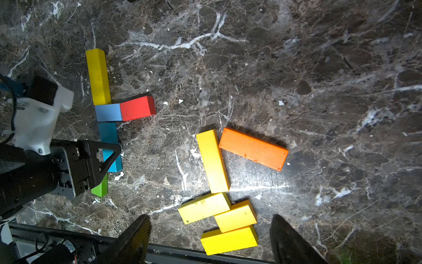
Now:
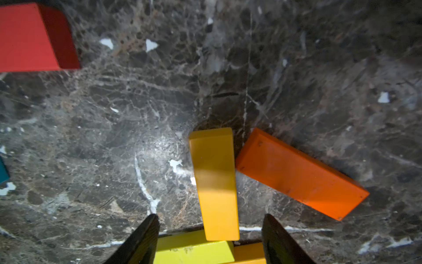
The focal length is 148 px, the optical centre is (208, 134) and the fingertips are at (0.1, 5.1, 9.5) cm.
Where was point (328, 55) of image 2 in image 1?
[248, 91]
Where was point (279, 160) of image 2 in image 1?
[236, 138]
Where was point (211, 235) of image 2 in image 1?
[214, 190]
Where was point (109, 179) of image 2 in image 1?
[164, 164]
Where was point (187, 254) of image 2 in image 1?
[202, 205]
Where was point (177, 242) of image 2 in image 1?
[197, 200]
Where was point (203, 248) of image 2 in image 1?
[211, 199]
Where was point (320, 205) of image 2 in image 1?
[265, 161]
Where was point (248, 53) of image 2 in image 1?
[216, 96]
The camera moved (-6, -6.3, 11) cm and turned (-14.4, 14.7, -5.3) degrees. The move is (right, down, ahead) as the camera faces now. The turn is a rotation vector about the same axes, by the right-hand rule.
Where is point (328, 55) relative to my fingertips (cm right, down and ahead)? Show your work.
Same point in image 1: (248, 91)
Lens distortion: small
Corrected for the turn = (248, 91) rotated by (14.4, -14.7, 5.3) degrees = (217, 52)
Shift in x = 217 - 328 = -111 px
Pixels from centre = 217 - 208 = 9 px
Depth = (focal length * move right - pixels from centre * move ahead) / shift = (148 * (-6) - 9 * 11) / (-111) = (-888 - 99) / (-111) = -987 / (-111) = 8.9 cm
Right of the camera ~ 7.2 cm
Down from the camera ~ -4.4 cm
From the fingertips = (right, down, depth) - fingertips = (7.2, -4.4, 8.9) - (0.1, 5.1, 9.5) = (7.1, -9.5, -0.6) cm
Between the fingers? no
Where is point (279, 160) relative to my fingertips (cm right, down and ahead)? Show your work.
Same point in image 1: (236, 138)
Lens distortion: small
Corrected for the turn = (236, 138) rotated by (14.4, -14.7, 5.3) degrees = (199, 101)
Shift in x = 199 - 279 = -80 px
Pixels from centre = 199 - 208 = -9 px
Depth = (focal length * move right - pixels from centre * move ahead) / shift = (148 * (-6) - (-9) * 11) / (-80) = (-888 - (-99)) / (-80) = -789 / (-80) = 9.9 cm
Right of the camera = (x - centre x) * depth / focal length = (279 - 208) * 9.9 / 148 = 4.7 cm
Down from the camera = (y - centre y) * depth / focal length = (160 - 134) * 9.9 / 148 = 1.7 cm
From the fingertips = (right, down, depth) - fingertips = (4.7, 1.7, 9.9) - (0.1, 5.1, 9.5) = (4.6, -3.4, 0.4) cm
Between the fingers? no
